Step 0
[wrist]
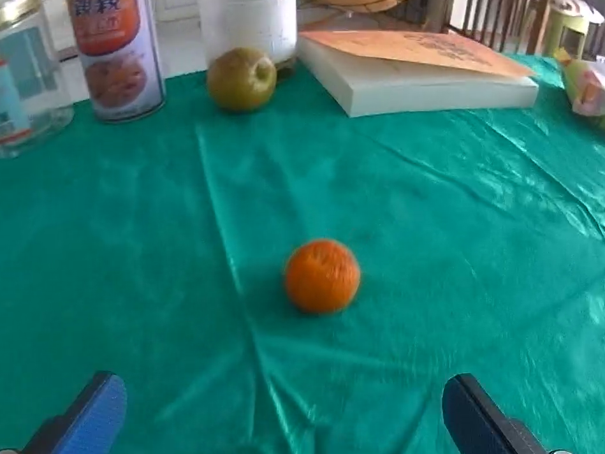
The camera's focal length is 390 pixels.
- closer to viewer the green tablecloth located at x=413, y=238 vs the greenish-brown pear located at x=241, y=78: The green tablecloth
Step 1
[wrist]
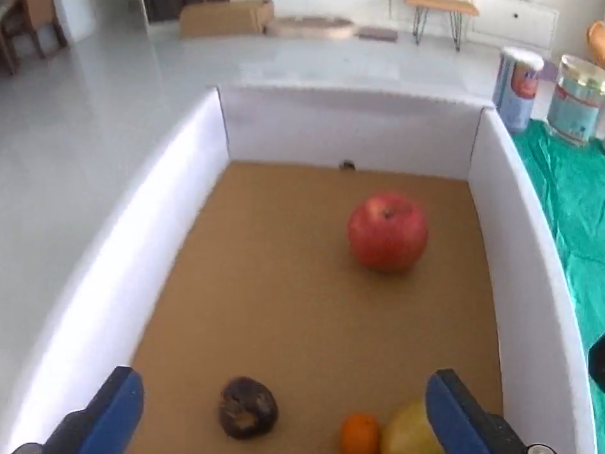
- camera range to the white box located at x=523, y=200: 25.1 cm
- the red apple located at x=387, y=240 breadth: 6.7 cm
